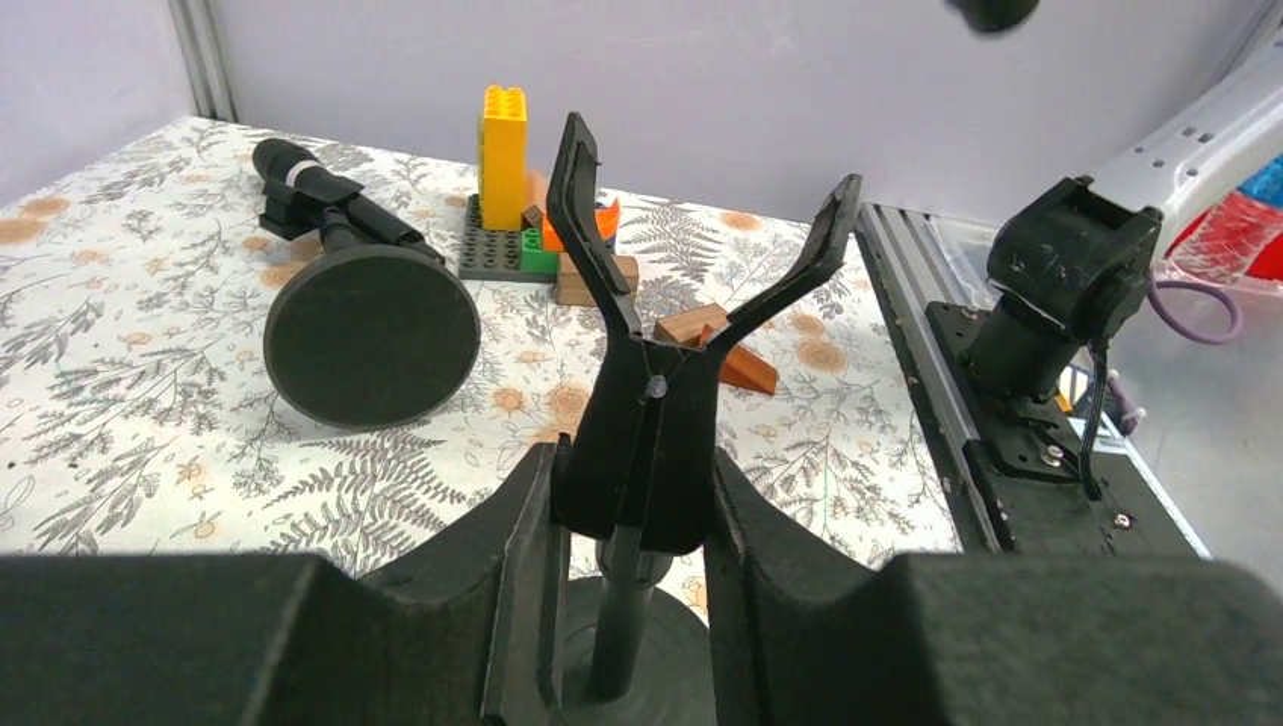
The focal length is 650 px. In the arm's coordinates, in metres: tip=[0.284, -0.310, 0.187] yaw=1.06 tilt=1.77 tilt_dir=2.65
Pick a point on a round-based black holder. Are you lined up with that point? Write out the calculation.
Round-based black holder: at (371, 336)
Where the gripper would land if lowered vertically: below the image
Offset right in the image ~ -0.129 m
Offset up in the image ~ 0.175 m
Image right, in the arm's axes = (cos(yaw), sin(yaw)) = (cos(1.06), sin(1.06)) = (0.489, 0.872)
Image up, in the arm's axes = (-sin(yaw), cos(yaw)) = (-0.872, 0.489)
Move = offset right * image right + offset up * image up = -0.129 * (0.489, 0.872) + 0.175 * (-0.872, 0.489) = (-0.216, -0.027) m
Target = tip + move = (0.284, -0.310) + (-0.216, -0.027) = (0.068, -0.337) m
Length of the move = sqrt((-0.216)**2 + (-0.027)**2) = 0.218 m
Lined up (within 0.02 m)? 0.218 >= 0.02, so no
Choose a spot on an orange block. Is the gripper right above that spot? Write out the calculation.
Orange block: at (751, 374)
Where the gripper would land if lowered vertically: below the image
Offset right in the image ~ 0.100 m
Offset up in the image ~ 0.251 m
Image right, in the arm's axes = (cos(yaw), sin(yaw)) = (cos(1.06), sin(1.06)) = (0.489, 0.872)
Image up, in the arm's axes = (-sin(yaw), cos(yaw)) = (-0.872, 0.489)
Move = offset right * image right + offset up * image up = 0.100 * (0.489, 0.872) + 0.251 * (-0.872, 0.489) = (-0.170, 0.210) m
Target = tip + move = (0.284, -0.310) + (-0.170, 0.210) = (0.114, -0.100) m
Length of the move = sqrt((-0.170)**2 + 0.210**2) = 0.270 m
Lined up (within 0.02 m)? 0.270 >= 0.02, so no
